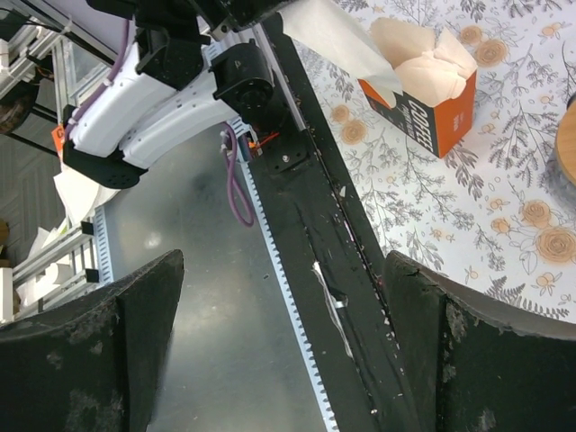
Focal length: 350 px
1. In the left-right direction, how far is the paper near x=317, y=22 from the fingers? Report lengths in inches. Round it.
right: 1 inch
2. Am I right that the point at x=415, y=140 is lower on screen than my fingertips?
no
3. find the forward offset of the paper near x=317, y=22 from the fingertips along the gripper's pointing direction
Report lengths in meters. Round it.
0.18 meters
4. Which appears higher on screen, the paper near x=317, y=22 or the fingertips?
the paper near x=317, y=22
